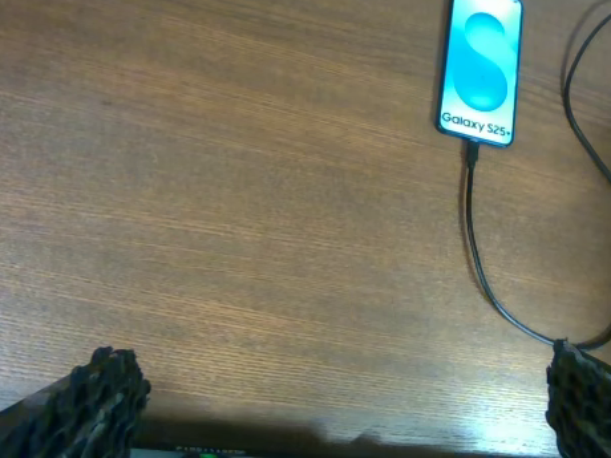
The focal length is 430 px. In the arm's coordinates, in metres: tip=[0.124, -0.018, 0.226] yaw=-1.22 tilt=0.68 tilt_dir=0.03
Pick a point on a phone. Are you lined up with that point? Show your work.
Phone: at (476, 114)
Spot straight below the gripper: (266, 320)
Offset right in the picture: about 0.178 m
Offset up in the picture: about 0.182 m
Picture right, in the arm's axes = (cos(yaw), sin(yaw)) = (cos(-1.22), sin(-1.22)) = (0.344, -0.939)
Picture up, in the arm's axes = (-sin(yaw), cos(yaw)) = (0.939, 0.344)
Move = offset right * picture right + offset up * picture up = 0.178 * (0.344, -0.939) + 0.182 * (0.939, 0.344) = (0.232, -0.105) m
New position = tip + move = (0.124, -0.018) + (0.232, -0.105) = (0.356, -0.123) m
Length of the move = sqrt(0.232^2 + (-0.105)^2) = 0.255 m
Lined up (within 0.02 m)? 0.255 >= 0.02, so no
